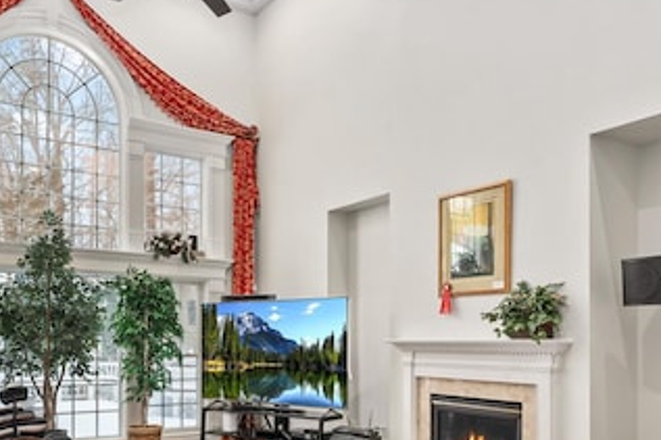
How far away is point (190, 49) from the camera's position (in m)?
7.85

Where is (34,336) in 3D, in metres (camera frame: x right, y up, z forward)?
(-2.68, -1.05, 5.69)

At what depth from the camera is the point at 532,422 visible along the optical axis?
466cm

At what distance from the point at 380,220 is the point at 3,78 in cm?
407

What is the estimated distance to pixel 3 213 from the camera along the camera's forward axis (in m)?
6.41

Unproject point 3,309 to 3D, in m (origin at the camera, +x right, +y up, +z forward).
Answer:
(-2.96, -0.81, 5.68)

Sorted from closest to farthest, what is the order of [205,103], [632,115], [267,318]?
1. [632,115]
2. [267,318]
3. [205,103]

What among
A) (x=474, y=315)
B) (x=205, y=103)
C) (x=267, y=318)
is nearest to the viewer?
(x=474, y=315)

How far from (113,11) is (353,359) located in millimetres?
4557

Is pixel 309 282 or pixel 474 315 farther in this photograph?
pixel 309 282

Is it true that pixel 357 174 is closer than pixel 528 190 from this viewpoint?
No

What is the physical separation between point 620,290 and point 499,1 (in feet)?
7.58

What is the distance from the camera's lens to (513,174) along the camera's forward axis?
507 cm

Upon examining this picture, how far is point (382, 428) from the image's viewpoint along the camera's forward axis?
242 inches

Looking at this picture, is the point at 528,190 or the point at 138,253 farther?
the point at 138,253

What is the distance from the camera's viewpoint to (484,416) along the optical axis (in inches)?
197

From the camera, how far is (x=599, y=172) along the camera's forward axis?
4608 mm

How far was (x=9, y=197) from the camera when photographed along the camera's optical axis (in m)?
6.46

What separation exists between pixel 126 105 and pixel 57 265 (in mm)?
2154

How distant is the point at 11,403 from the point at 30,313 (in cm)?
84

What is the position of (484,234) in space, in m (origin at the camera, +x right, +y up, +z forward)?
(1.14, -0.13, 5.18)

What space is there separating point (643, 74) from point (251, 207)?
14.9 ft

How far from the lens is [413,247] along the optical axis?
19.1ft
